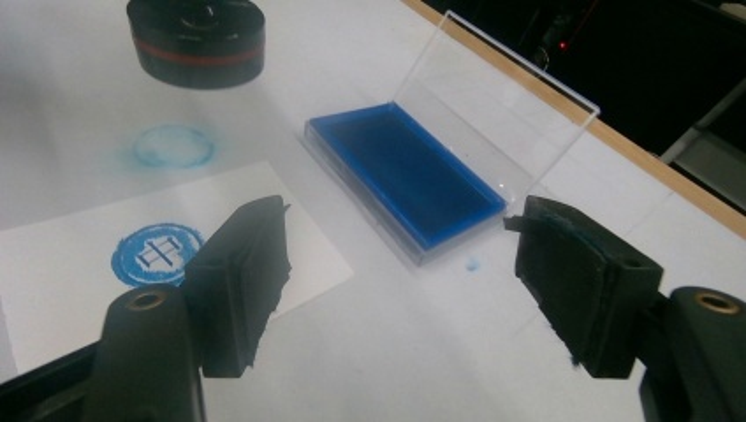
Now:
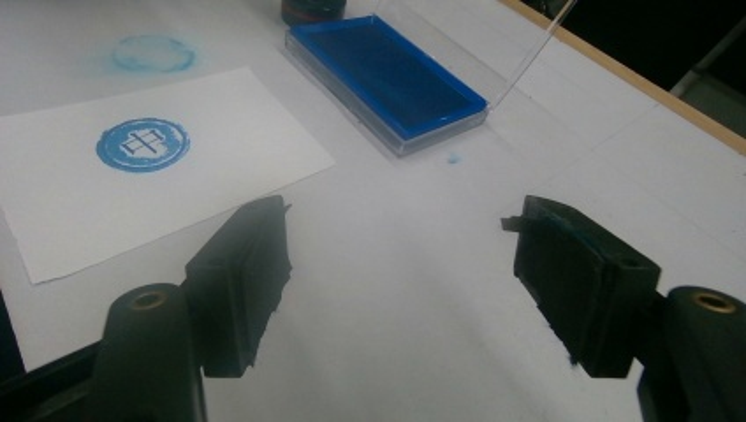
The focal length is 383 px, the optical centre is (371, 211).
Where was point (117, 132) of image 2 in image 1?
[133, 241]
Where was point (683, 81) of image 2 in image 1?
[683, 138]
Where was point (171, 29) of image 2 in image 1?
[193, 117]
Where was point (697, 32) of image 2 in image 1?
[697, 92]
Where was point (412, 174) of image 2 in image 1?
[431, 285]
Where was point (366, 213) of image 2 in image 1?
[385, 335]
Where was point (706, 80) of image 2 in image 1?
[707, 137]
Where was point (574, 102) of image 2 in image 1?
[590, 193]
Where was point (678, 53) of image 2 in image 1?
[679, 110]
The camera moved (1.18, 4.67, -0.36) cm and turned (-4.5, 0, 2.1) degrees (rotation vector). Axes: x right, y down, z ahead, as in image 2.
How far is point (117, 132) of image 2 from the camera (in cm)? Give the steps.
Same point in image 1: (133, 241)
Lens distortion: small
With the camera's turn undone = (133, 241) rotated by (4.5, 0, -2.1) degrees = (135, 220)
Parallax in y = 220 - 132 = 88 px
Pixels from centre = 220 - 211 = 9 px
Depth = (focal length * move down - pixels from centre * move ahead) / parallax = (383 * 4.67 - 9 * (-0.36)) / 88 = (1788.61 - (-3.24)) / 88 = 1791.85 / 88 = 20.4 cm
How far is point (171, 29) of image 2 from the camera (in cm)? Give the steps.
Same point in image 1: (193, 117)
Lens distortion: small
With the camera's turn undone = (193, 117) rotated by (4.5, 0, -2.1) degrees = (185, 91)
Parallax in y = 91 - 29 = 62 px
Pixels from centre = 91 - 211 = -120 px
Depth = (focal length * move down - pixels from centre * move ahead) / parallax = (383 * 4.67 - (-120) * (-0.36)) / 62 = (1788.61 - 43.2) / 62 = 1745.41 / 62 = 28.2 cm
